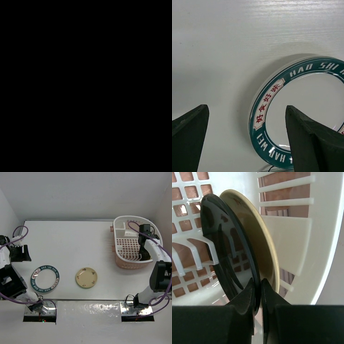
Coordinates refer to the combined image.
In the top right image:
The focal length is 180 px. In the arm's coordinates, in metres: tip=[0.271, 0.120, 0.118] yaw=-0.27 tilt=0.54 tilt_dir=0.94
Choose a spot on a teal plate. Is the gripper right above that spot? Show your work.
Teal plate: at (312, 104)
Spot straight below the gripper: (232, 71)
Error right in the image: about 0.126 m
Error up in the image: about -0.062 m
Image right, in the arm's axes = (cos(yaw), sin(yaw)) = (cos(-0.27), sin(-0.27)) = (0.964, -0.267)
Image up, in the arm's axes = (-sin(yaw), cos(yaw)) = (0.267, 0.964)
Move = error right * image right + error up * image up = 0.126 * (0.964, -0.267) + (-0.062) * (0.267, 0.964) = (0.105, -0.093) m
New position = tip + move = (0.271, 0.120) + (0.105, -0.093) = (0.376, 0.027) m
Length of the move = sqrt(0.105^2 + (-0.093)^2) = 0.140 m
Lined up (within 0.02 m)? 0.140 >= 0.02, so no
